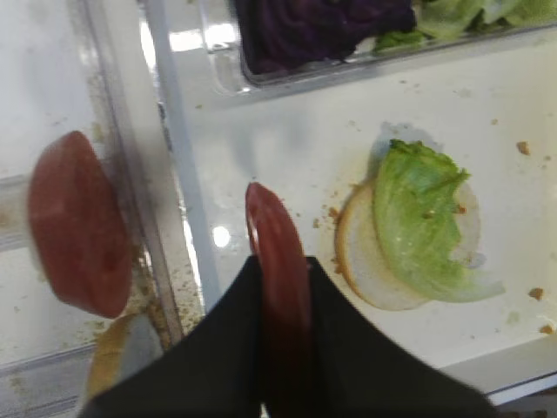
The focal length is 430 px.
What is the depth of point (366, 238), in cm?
24.9
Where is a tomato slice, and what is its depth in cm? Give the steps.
Pixel: (277, 248)
Edge pixels: (262, 301), (309, 296)
Size in pixels = sqrt((309 - 262)**2 + (301 - 296)**2) = 47 px
Physical size ~ 1.0 cm
Distance = focal length * physical size / size in pixels = 430 * 1.0 / 47 = 9.1 cm
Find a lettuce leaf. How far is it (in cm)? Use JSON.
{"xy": [419, 182], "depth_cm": 23.3}
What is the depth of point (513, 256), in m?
0.29
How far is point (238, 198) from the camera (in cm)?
24.4
